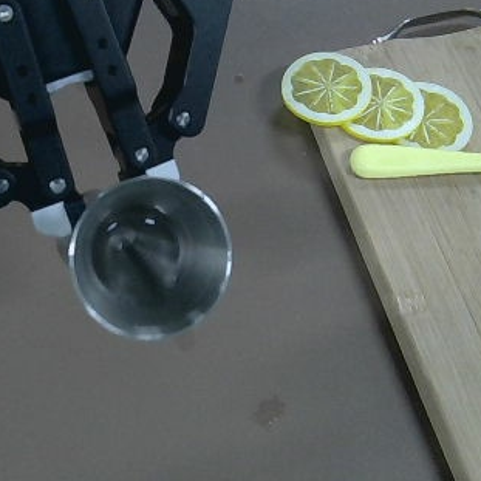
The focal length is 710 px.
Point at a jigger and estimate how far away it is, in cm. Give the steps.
Pixel: (150, 262)
Endpoints: (77, 293), (224, 220)
Span in pixels = √((224 − 77)² + (293 − 220)²) = 164 px
True span ≈ 5.1 cm
Distance from the camera = focal length × true span / span in pixels = 710 × 5.1 / 164 = 22.1 cm
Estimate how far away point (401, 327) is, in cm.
42.1
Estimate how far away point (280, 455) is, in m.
0.403
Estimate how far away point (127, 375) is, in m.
0.418
